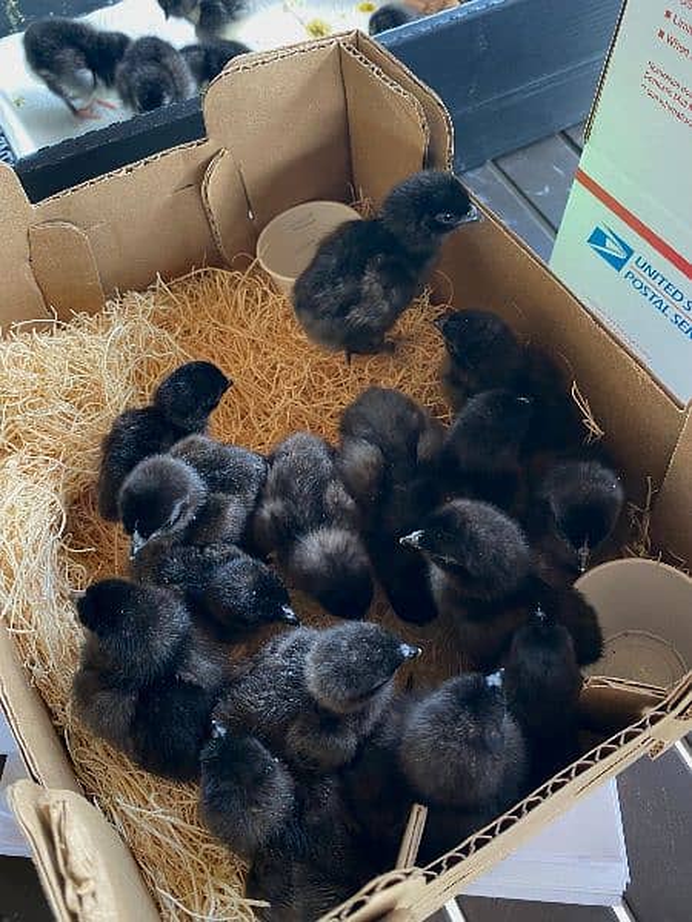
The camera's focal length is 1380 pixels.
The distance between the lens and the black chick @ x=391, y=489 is 65.1 cm.
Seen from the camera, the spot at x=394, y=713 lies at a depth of 58.8 cm.
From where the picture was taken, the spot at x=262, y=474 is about 65.0 cm away.
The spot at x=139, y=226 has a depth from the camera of 73.3 cm.
